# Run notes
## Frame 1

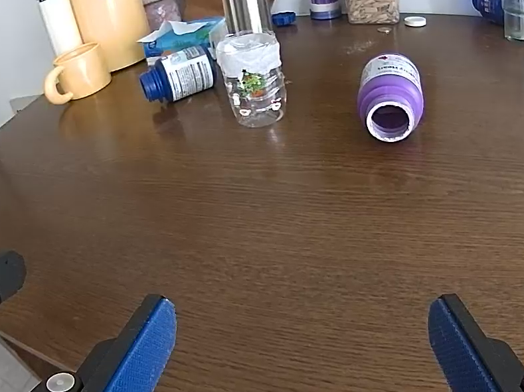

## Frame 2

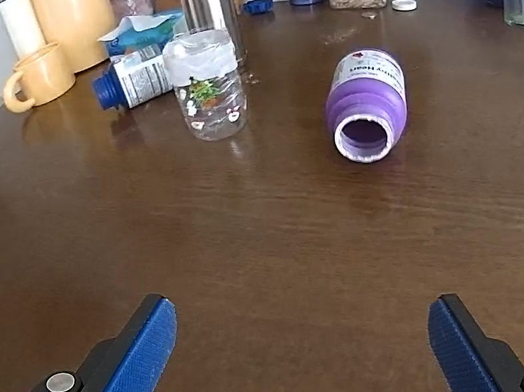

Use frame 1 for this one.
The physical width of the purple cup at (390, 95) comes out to 5.9 centimetres.
